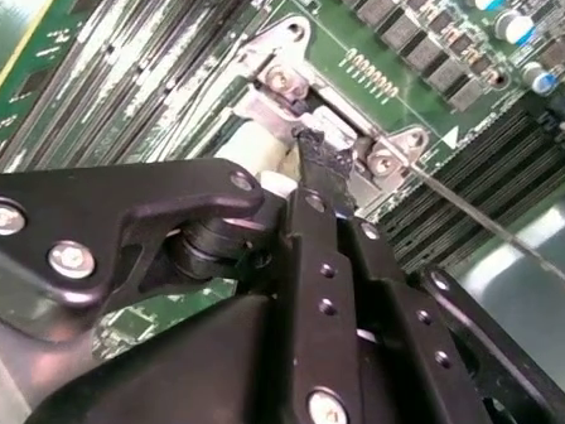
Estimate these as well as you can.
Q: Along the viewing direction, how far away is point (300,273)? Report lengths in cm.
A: 8.9cm.
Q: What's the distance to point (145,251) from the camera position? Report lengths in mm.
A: 96mm.
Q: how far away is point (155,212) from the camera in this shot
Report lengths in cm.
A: 9.0cm.
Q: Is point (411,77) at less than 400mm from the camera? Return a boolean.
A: True
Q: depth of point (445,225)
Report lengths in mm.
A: 193mm.
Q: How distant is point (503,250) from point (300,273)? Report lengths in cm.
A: 14.1cm.
